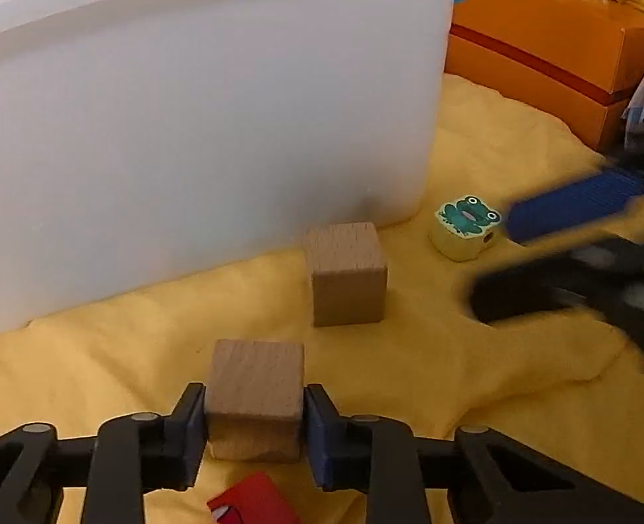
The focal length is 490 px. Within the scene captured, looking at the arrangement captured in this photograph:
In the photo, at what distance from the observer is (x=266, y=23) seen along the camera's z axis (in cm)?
14.5

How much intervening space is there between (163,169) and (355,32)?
0.085m

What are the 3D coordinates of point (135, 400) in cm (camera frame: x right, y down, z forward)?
(-6.6, 5.0, 16.4)

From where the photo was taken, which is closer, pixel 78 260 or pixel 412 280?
pixel 78 260

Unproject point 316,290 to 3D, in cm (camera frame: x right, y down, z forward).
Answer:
(-0.2, 1.0, 18.2)

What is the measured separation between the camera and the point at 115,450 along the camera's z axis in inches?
3.19

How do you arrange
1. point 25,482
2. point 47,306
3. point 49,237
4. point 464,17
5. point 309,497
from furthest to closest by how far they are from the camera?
point 464,17, point 47,306, point 49,237, point 309,497, point 25,482

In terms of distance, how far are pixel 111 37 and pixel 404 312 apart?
147 millimetres

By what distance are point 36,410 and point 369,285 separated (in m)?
0.136

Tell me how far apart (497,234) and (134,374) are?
17.1 cm

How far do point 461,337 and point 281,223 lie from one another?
3.48 inches

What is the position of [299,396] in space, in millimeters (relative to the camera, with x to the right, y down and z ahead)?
(-6, 37, 133)

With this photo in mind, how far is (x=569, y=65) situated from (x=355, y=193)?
198 mm

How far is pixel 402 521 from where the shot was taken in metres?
0.066

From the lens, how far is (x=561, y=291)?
0.132 m

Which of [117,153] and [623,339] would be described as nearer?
[117,153]

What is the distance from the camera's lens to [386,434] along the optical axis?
9.6cm

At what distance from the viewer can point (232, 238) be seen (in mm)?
205

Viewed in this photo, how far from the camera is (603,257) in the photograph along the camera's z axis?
120 millimetres

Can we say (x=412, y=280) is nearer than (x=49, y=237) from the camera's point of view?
No

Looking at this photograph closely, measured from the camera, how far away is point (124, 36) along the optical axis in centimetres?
12.8

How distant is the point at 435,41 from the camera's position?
0.178 m

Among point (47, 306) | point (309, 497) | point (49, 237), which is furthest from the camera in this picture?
point (47, 306)
